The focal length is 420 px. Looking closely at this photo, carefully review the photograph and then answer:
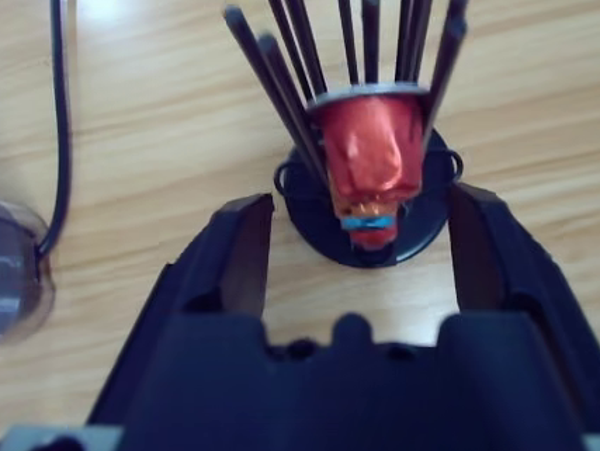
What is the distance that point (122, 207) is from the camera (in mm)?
297

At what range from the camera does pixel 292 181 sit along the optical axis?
272mm

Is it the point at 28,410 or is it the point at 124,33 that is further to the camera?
the point at 124,33

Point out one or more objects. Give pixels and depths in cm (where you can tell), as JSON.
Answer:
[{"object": "black cable", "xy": [55, 56]}, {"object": "red capsule", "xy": [368, 148], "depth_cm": 10.3}, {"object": "black rod holder", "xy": [420, 222], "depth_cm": 25.5}]

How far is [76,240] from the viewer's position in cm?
29.9

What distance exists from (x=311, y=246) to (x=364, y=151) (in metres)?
0.166

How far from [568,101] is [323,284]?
20.1 cm

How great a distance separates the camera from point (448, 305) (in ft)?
0.826

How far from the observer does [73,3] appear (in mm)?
329

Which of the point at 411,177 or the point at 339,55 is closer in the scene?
the point at 411,177

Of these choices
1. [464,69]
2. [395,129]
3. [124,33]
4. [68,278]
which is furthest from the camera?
[124,33]

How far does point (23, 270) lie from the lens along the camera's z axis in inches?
10.78

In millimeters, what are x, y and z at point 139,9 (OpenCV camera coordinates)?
(-117, -159, 319)

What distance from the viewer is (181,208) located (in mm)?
290

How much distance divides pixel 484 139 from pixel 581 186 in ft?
0.222

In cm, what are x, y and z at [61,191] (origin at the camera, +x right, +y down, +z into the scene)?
(-16.0, -2.3, 30.2)

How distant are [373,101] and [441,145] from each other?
0.588ft

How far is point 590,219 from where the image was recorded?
243mm
